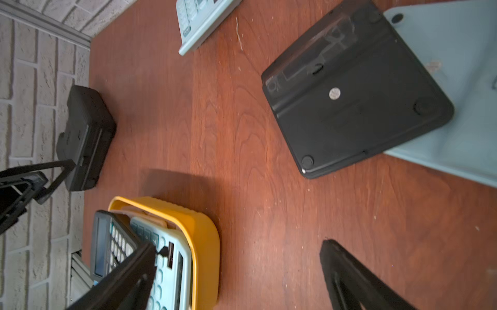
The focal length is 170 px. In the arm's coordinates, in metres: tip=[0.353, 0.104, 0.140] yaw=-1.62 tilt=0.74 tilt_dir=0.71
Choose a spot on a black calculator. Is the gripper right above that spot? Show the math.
Black calculator: pixel (114, 240)
Where the gripper would land: (300, 202)
Error right in the image ≈ -0.256 m
Error up in the image ≈ -0.070 m
Image right, in the arm's axes = (cos(yaw), sin(yaw)) = (cos(-1.62), sin(-1.62)) = (-0.049, -0.999)
Image up, in the arm's axes = (-sin(yaw), cos(yaw)) = (0.999, -0.049)
Move = error right × image right + error up × image up = -0.256 × (-0.049, -0.999) + (-0.070) × (0.999, -0.049) = (-0.057, 0.259) m
Goal = tip + move = (0.353, 0.104) + (-0.057, 0.259) = (0.296, 0.363) m
Distance to move = √((-0.057)² + 0.259²) = 0.265 m
Lined up (within 0.02 m)? 0.265 ≥ 0.02, so no
